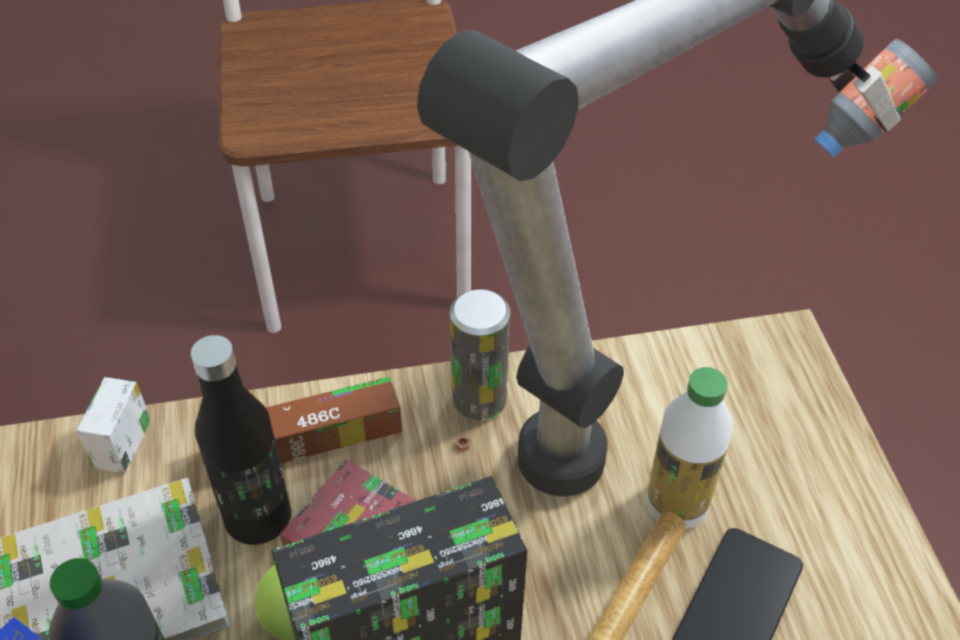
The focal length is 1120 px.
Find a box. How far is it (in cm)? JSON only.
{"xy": [114, 425], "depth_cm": 98.4}
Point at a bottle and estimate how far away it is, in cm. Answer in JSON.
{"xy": [859, 115], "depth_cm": 119.7}
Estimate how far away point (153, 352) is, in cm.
216.2
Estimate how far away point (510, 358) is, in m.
1.113
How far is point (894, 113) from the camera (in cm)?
117.7
